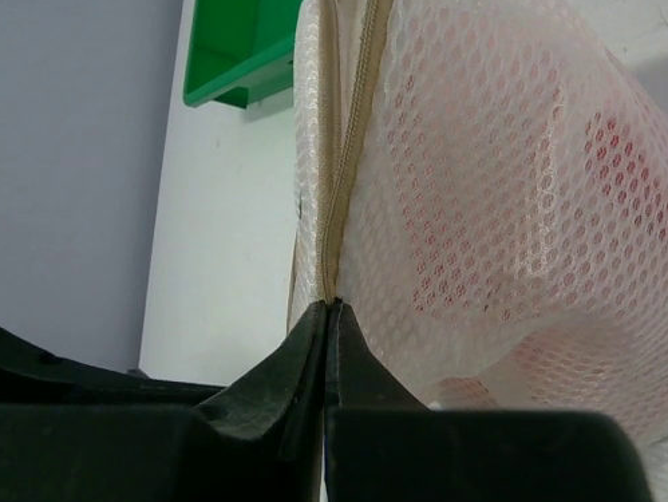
What's the depth of pixel 113,63 in this frame?
[1] 377 mm
[2] 801 mm
[2] 801 mm
What's the depth of pixel 469,240 in this frame?
[1] 146 mm
[2] 288 mm
[1] 146 mm
What's the depth of pixel 32,189 in this frame?
[1] 252 mm
[2] 744 mm
[3] 433 mm
[2] 744 mm
What's the depth of pixel 277,131 in this frame?
[1] 79 mm
[2] 496 mm
[3] 145 mm
[4] 269 mm
[2] 496 mm
What's the depth of pixel 530,155 in this frame?
[1] 140 mm
[2] 76 mm
[1] 140 mm
What's the depth of pixel 149,267 in this frame?
[1] 1500 mm
[2] 462 mm
[3] 832 mm
[3] 832 mm
How far are pixel 469,240 and pixel 376,399 from each other?
[1] 77 mm
[2] 146 mm
[1] 77 mm
